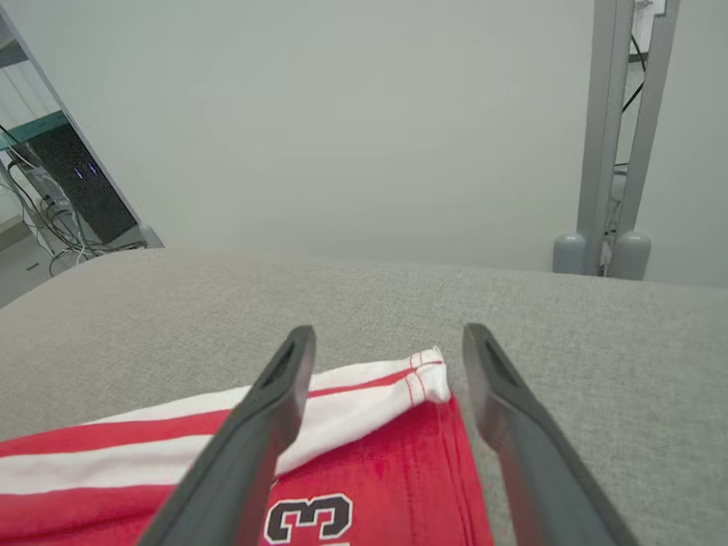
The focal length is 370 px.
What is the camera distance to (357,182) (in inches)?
24.03

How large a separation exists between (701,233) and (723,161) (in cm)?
8.5

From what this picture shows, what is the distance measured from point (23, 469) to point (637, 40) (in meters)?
0.603

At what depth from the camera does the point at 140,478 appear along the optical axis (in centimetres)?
20.3

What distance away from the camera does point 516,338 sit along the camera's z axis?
8.96 inches

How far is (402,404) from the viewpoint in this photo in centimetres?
19.6

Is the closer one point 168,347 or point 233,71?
point 168,347

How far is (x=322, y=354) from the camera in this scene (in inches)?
10.19

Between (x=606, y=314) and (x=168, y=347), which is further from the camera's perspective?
(x=168, y=347)

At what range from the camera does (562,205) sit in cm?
47.1

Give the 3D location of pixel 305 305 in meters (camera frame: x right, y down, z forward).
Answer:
(-0.052, 0.029, 0.332)

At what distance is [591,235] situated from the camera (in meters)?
0.471

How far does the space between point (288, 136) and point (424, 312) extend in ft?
1.522

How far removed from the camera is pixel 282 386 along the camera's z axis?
8.3 cm

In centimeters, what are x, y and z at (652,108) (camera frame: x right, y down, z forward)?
(29.9, -17.2, 37.9)

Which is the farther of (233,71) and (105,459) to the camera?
(233,71)

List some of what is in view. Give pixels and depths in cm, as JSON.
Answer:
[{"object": "metal post", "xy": [612, 151], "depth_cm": 41.4}, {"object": "garment", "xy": [390, 456], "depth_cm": 18.1}]

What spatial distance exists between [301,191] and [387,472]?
57.5cm
